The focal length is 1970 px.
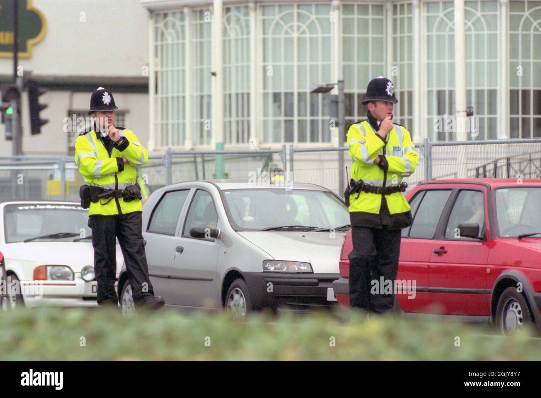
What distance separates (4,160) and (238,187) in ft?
118

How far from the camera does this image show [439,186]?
1703cm

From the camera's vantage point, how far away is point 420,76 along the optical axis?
48.5m

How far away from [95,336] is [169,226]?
46.7 ft

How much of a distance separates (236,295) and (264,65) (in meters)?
33.1

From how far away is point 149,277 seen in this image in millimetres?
20437

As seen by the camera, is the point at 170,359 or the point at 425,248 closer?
the point at 170,359

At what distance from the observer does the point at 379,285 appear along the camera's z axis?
1424 cm

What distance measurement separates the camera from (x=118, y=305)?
19750mm

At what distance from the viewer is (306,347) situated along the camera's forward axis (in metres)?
5.86

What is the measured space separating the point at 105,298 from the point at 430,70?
32.3 metres

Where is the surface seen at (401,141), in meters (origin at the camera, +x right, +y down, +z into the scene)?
(0.98, -0.43, 14.61)

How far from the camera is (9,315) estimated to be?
683 centimetres

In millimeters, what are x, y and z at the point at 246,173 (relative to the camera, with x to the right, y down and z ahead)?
(-427, -449, 34500)

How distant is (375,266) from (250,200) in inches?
210

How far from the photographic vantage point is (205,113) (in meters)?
53.2

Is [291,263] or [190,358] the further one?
[291,263]

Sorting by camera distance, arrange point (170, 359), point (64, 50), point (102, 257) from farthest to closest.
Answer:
point (64, 50) → point (102, 257) → point (170, 359)

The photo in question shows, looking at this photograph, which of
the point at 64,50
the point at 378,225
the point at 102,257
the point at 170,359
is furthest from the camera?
the point at 64,50

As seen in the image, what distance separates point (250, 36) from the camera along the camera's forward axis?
50375 mm

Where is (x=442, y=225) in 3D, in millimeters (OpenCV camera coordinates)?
(1453, 223, 16562)

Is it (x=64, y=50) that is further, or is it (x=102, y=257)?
(x=64, y=50)

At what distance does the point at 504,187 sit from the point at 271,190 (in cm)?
435
